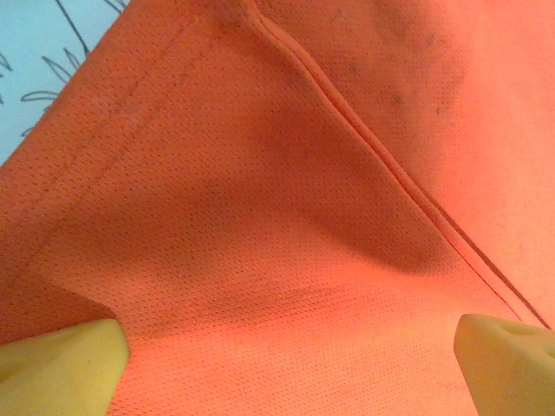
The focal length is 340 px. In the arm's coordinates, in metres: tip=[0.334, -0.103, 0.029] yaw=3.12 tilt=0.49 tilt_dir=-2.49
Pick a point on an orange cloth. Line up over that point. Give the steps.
Orange cloth: pixel (286, 173)
Spot straight below the gripper: (269, 311)
Gap right in the image ≈ 0.007 m
Gap up in the image ≈ 0.042 m
Image right, in the arm's axes = (cos(yaw), sin(yaw)) = (cos(3.12), sin(3.12)) = (-1.000, 0.022)
Image up, in the arm's axes = (-sin(yaw), cos(yaw)) = (-0.022, -1.000)
Move = gap right × image right + gap up × image up = 0.007 × (-1.000, 0.022) + 0.042 × (-0.022, -1.000) = (-0.008, -0.042) m
New position = tip + move = (0.334, -0.103) + (-0.008, -0.042) = (0.326, -0.145) m
Length of the move = √((-0.008)² + (-0.042)²) = 0.043 m
Lined up before the move (within 0.02 m)? 0.043 ≥ 0.02, so no
